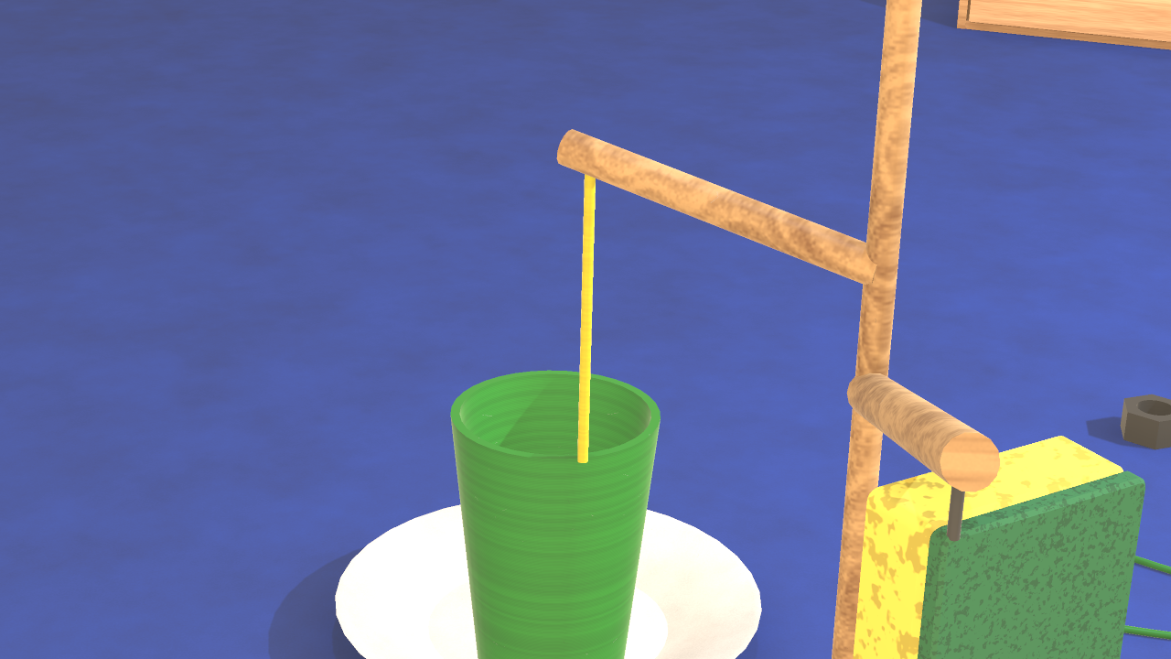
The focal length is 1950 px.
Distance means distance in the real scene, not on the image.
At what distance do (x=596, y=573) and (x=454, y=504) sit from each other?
0.364 meters

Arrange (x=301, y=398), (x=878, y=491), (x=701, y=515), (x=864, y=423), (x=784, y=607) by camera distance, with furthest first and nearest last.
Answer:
(x=301, y=398) > (x=701, y=515) > (x=784, y=607) > (x=864, y=423) > (x=878, y=491)

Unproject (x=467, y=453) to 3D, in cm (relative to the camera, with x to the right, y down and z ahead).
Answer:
(-3.8, 3.9, 61.9)

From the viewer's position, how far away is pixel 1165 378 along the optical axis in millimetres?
1154

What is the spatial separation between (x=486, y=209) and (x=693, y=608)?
58.3 cm

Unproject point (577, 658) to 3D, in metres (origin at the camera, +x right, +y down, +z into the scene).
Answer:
(-0.003, 0.108, 0.641)

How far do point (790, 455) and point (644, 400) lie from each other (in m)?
0.414

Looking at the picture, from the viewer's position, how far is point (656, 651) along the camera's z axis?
2.801ft

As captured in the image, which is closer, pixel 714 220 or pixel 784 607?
pixel 714 220

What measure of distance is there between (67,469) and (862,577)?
0.645 m

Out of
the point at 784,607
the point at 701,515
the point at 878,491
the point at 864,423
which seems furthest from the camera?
the point at 701,515

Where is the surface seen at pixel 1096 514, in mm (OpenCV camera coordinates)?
(119, 43, 454)

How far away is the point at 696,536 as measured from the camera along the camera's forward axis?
36.18 inches

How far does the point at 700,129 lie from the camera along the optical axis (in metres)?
1.606

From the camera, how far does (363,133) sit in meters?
1.574

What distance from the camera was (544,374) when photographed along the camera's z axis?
66.3cm

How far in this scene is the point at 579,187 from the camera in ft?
4.788

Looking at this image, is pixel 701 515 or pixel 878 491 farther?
pixel 701 515

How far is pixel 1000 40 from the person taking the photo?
191.1 cm

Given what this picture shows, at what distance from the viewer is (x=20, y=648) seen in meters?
0.851

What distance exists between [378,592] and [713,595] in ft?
0.495

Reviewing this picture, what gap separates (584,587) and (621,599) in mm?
20

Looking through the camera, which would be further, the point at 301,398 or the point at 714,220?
the point at 301,398
